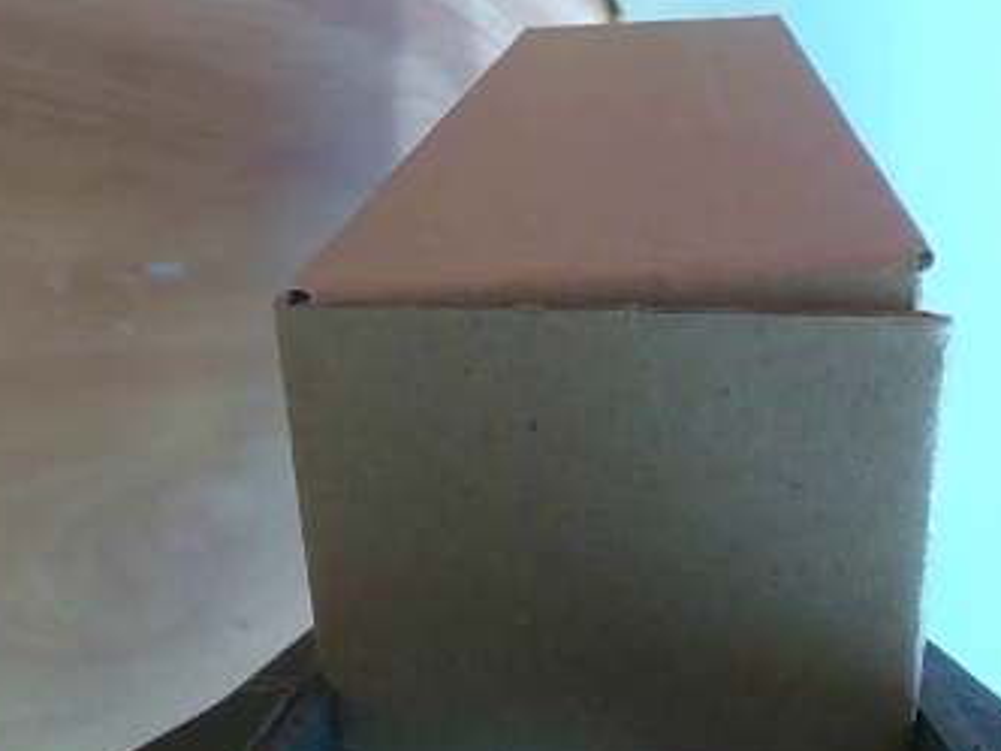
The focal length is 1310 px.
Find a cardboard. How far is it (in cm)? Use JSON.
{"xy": [613, 484], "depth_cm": 10.2}
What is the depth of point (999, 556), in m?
0.81
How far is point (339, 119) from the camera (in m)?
0.25
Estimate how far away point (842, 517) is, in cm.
10.3
